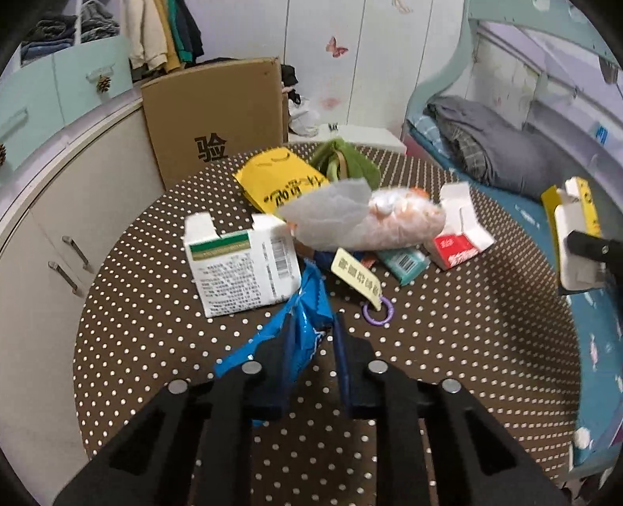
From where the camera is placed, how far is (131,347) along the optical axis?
5.47 inches

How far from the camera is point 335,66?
1061 millimetres

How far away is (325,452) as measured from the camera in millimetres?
108

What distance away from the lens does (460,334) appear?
162mm

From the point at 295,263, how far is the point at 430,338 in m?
0.118

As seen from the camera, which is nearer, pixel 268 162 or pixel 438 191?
pixel 268 162

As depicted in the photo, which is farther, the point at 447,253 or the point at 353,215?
the point at 447,253

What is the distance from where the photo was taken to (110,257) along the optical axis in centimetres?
19.5

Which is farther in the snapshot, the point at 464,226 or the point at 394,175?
the point at 394,175

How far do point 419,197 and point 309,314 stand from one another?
121 mm

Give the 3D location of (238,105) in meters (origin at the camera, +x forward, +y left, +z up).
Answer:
(0.601, 0.217, 0.439)

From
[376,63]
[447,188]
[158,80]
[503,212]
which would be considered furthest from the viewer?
[376,63]

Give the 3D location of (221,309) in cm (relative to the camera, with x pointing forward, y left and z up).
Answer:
(16.1, 6.4, -4.0)

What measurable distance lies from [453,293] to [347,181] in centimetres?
14.0

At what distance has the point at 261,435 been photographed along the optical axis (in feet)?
0.372

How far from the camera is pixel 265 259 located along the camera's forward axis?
0.157 metres

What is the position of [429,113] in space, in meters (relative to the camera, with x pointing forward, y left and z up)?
(1.203, -0.732, 0.877)

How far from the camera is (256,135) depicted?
2.265 feet

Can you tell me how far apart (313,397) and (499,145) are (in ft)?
4.209

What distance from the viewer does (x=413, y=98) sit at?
1191 millimetres

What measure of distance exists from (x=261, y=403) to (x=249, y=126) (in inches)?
30.08

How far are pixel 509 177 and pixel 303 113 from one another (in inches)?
42.74

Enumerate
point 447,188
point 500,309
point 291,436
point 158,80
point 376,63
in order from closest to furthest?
point 291,436 < point 500,309 < point 447,188 < point 158,80 < point 376,63
